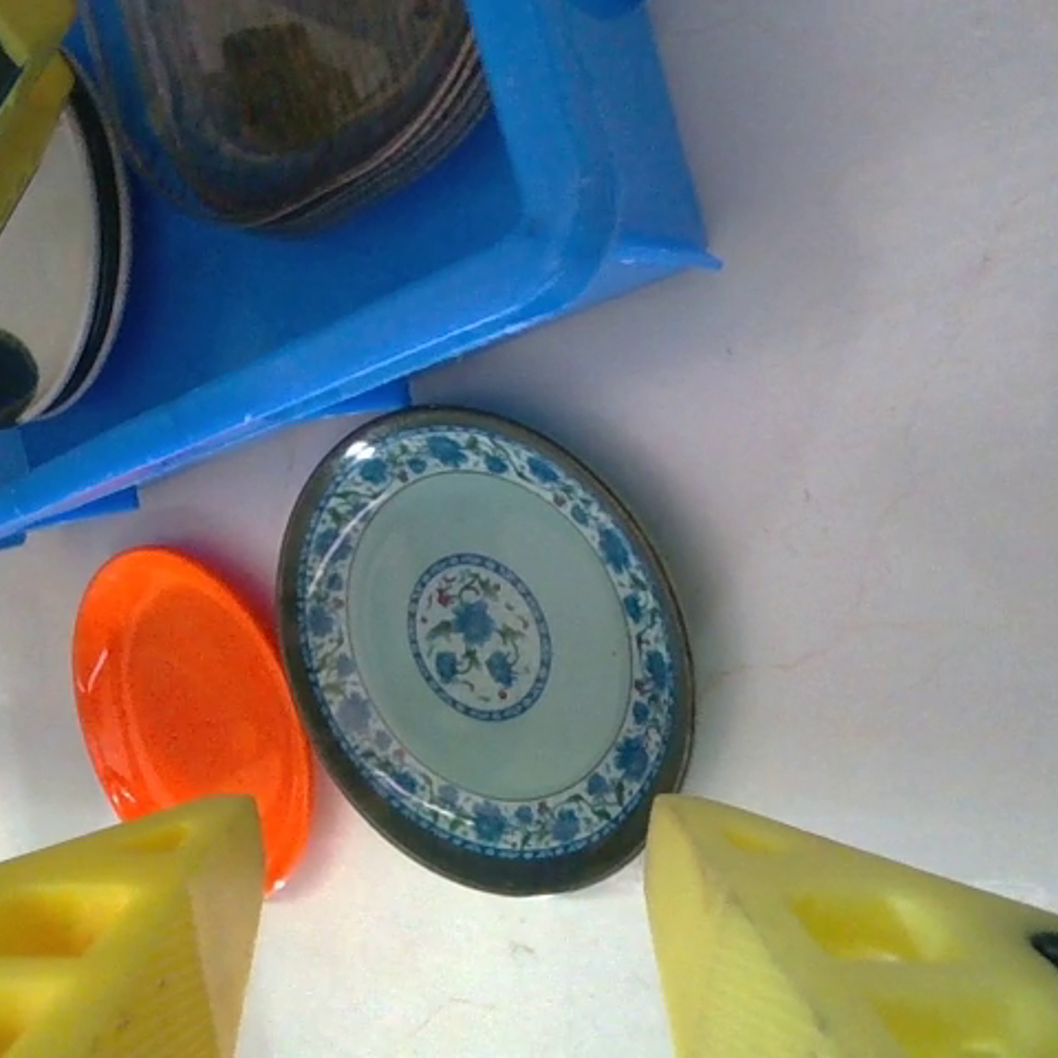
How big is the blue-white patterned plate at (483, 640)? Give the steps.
Physical size ≈ 14.7 cm
Edges: (392, 418), (579, 884)
Size in pixels = √((579 − 392)² + (884 − 418)²) = 502 px
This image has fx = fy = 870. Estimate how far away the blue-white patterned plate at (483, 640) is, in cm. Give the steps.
Depth = focal length × physical size / size in pixels = 870 × 14.7 / 502 = 25.5 cm
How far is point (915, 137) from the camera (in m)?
0.181
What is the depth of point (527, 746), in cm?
26.6
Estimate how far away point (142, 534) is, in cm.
37.3
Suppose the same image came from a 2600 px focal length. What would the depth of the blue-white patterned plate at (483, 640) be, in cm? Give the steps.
Depth = focal length × physical size / size in pixels = 2600 × 14.7 / 502 = 76.1 cm
